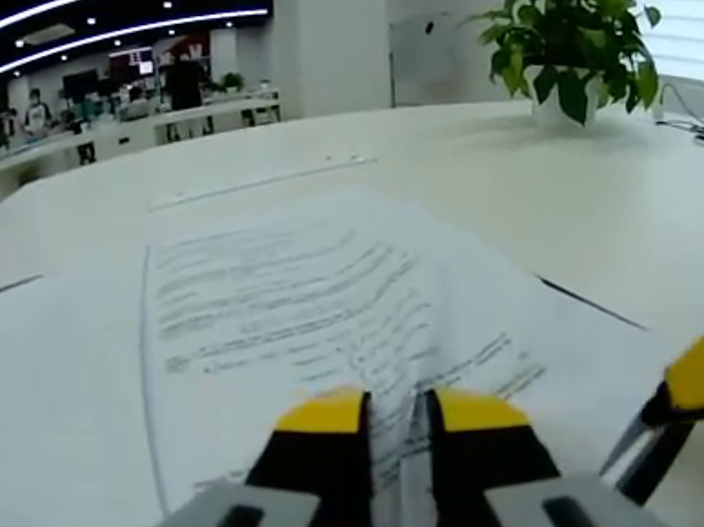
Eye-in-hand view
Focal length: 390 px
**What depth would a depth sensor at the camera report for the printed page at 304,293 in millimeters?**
189 mm.

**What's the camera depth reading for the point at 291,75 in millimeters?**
2574 mm.

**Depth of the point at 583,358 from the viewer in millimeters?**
122 mm.

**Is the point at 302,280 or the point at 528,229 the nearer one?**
The point at 302,280.

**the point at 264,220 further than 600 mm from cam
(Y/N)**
N.

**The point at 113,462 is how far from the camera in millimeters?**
101 mm.

